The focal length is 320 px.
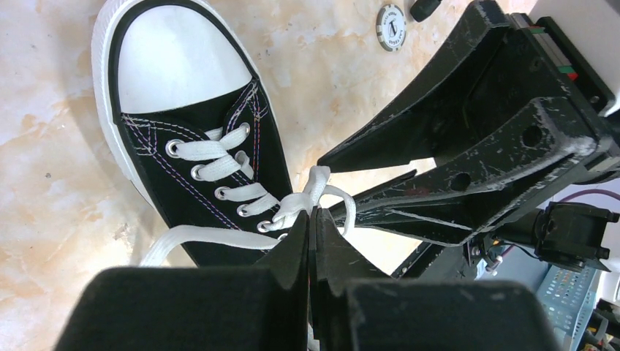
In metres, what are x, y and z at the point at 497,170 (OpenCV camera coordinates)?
(0.070, -0.002, 0.121)

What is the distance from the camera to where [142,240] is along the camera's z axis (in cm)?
18.5

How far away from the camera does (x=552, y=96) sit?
0.116 meters

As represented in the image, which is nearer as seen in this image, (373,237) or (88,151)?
(88,151)

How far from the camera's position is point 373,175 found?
0.311 metres

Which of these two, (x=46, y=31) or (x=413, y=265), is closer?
(x=46, y=31)

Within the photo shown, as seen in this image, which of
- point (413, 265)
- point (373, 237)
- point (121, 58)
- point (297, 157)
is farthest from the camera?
point (413, 265)

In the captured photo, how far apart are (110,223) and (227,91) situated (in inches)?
3.86

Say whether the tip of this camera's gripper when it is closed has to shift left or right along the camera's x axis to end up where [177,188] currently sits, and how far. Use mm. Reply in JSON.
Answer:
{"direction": "left", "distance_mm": 70}

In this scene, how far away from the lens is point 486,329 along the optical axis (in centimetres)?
3.0

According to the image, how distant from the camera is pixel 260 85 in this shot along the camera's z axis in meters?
0.186

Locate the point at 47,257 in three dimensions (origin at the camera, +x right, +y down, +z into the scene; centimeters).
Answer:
(-13.5, 4.1, 15.8)

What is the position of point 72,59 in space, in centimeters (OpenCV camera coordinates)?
(-11.7, -5.6, 15.0)

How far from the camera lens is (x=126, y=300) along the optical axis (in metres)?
0.032

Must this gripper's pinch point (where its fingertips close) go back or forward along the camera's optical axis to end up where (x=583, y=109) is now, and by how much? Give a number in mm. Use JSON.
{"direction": "back", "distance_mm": 44}

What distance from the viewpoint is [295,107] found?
0.238m

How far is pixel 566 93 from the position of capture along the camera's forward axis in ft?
0.361

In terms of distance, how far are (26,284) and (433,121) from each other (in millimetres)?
226

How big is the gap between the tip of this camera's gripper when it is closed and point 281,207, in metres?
0.037

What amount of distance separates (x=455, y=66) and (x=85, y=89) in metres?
0.180

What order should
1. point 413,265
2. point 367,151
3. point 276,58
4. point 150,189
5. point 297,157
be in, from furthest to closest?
point 413,265 > point 297,157 > point 276,58 > point 367,151 > point 150,189

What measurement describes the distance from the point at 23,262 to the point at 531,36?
25.0 centimetres

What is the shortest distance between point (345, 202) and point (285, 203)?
0.034 meters

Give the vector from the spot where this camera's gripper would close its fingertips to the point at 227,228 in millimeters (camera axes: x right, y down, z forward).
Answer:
(-50, 11, 31)

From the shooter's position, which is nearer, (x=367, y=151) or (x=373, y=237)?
(x=367, y=151)

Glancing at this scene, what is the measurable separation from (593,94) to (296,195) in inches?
5.16

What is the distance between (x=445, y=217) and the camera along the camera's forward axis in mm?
167
